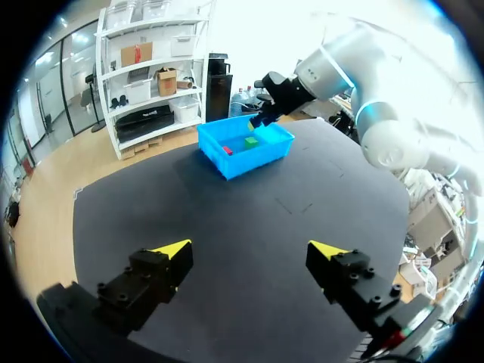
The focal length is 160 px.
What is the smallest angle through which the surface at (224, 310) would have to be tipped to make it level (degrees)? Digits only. 0
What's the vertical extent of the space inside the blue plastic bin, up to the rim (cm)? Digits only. 6.7
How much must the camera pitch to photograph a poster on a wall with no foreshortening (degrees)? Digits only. 45
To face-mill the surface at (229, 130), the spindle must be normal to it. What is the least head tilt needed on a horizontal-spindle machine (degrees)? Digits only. 5
